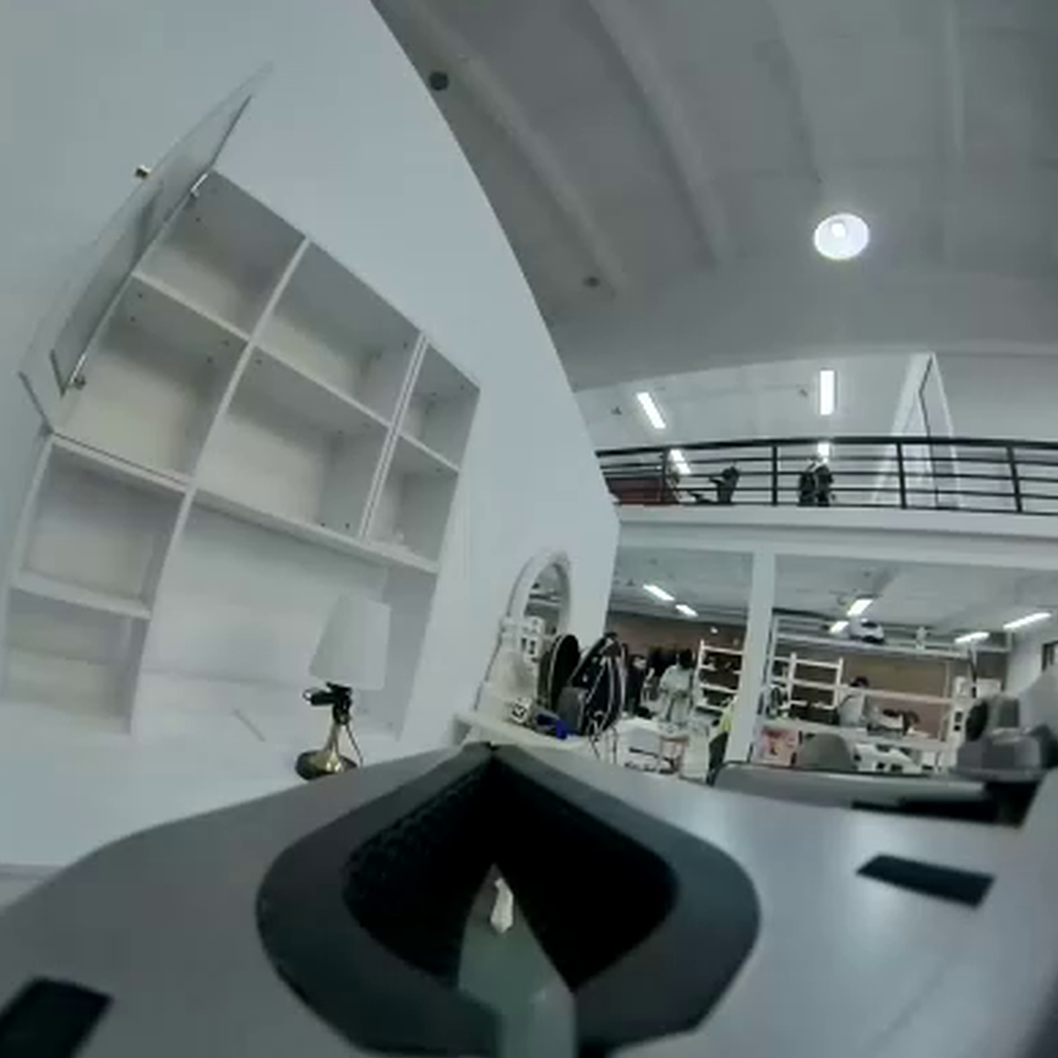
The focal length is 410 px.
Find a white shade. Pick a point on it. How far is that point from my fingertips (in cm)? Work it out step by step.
Where the fingertips would meet: at (518, 726), depth ≈ 11.0 cm
White shade: at (355, 639), depth ≈ 80.1 cm
Ahead = object depth - fingertip depth = 80.1 - 11.0 = 69.1 cm
Right of the fingertips ≈ -28.1 cm
Down from the fingertips ≈ 15.5 cm
Total distance = sqrt(ahead^2 + right^2 + down^2) = sqrt(69.1^2 + (-28.1)^2 + 15.5^2) = 76.2 cm
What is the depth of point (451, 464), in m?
1.275
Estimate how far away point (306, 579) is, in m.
1.171
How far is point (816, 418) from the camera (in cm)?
556.4
